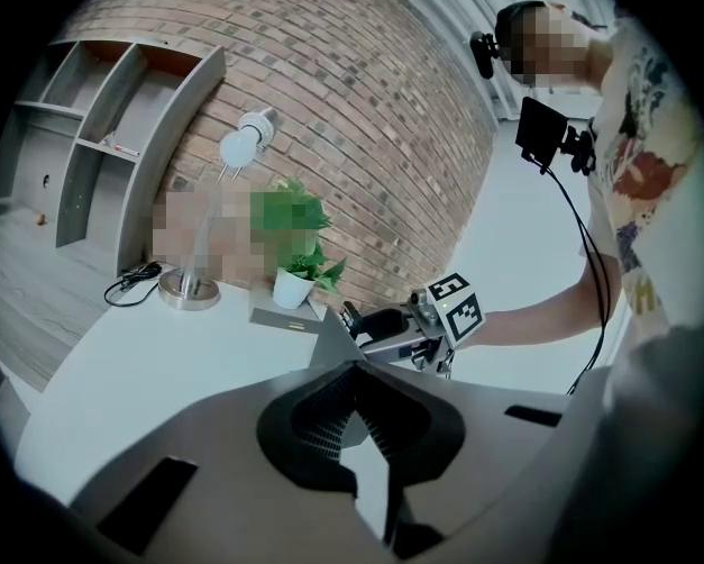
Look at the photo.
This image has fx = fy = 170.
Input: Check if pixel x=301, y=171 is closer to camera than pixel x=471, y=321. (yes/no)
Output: no
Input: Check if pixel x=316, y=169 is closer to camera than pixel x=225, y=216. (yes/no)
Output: no
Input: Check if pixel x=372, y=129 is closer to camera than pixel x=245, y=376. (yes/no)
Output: no
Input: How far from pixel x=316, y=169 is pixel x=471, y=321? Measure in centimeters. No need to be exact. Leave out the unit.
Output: 57
